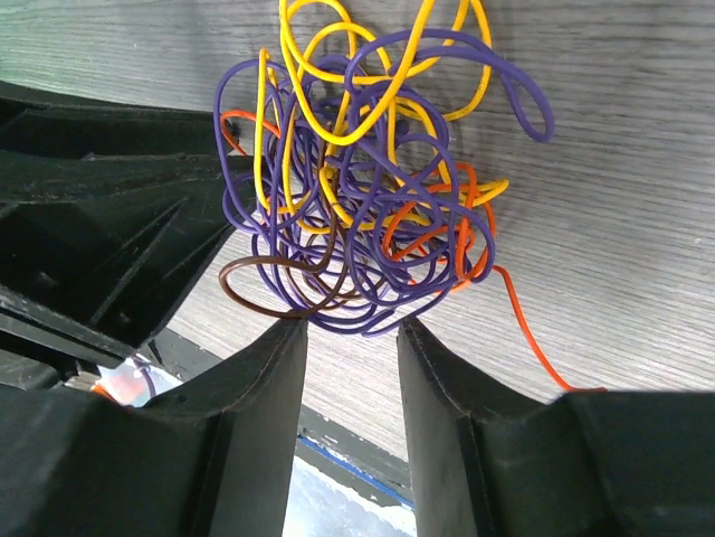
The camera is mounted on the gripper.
### Camera-to-pixel (x=51, y=50) range?
Around 22.2cm.

### What depth does the camera see pixel (x=492, y=167) at?
Around 12.7cm.

### Camera distance of pixel (x=207, y=283)?
Around 28.9cm.

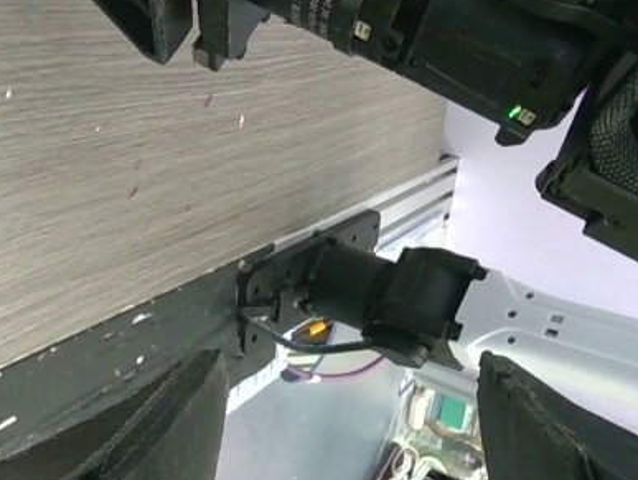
### Camera-to-pixel (x=140, y=381) range?
Around 40.6cm.

### What depth does the camera see pixel (x=274, y=197) at?
Around 47.5cm.

### Camera distance of pixel (x=470, y=243)?
Around 80.6cm.

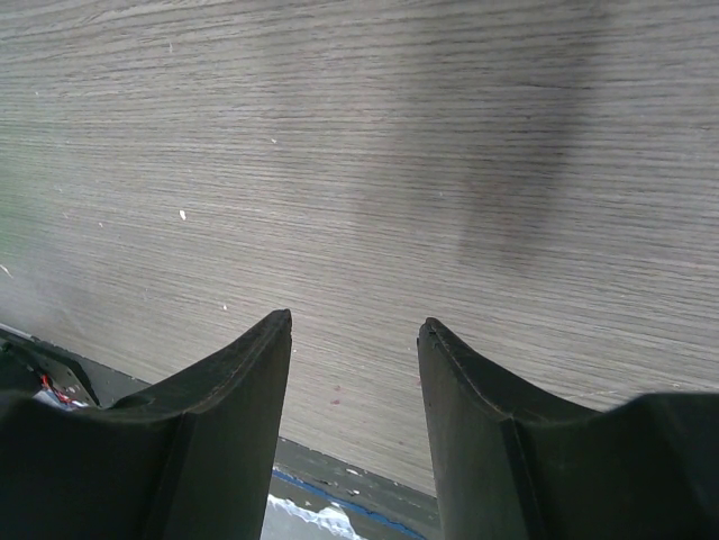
### Camera-to-pixel (x=346, y=442) range?
Around 29.1cm.

### What depth does the camera see pixel (x=394, y=422) at?
Around 25.2cm.

### Camera distance of pixel (x=280, y=48)?
Around 15.0cm.

